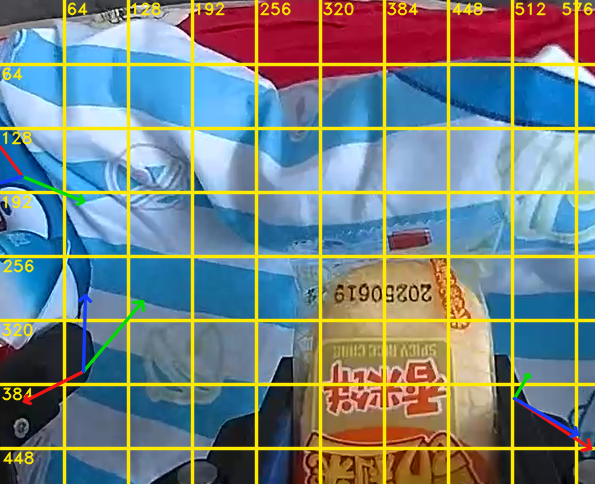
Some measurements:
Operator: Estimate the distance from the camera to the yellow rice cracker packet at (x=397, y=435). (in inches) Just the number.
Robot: 3.6
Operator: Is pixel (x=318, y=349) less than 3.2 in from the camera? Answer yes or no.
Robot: no
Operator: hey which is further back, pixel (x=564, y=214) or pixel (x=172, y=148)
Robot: pixel (x=172, y=148)
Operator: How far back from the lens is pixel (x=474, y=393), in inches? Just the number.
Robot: 3.7
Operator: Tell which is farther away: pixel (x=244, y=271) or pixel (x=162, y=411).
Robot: pixel (x=244, y=271)
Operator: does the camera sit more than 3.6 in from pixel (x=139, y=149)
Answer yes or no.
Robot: yes
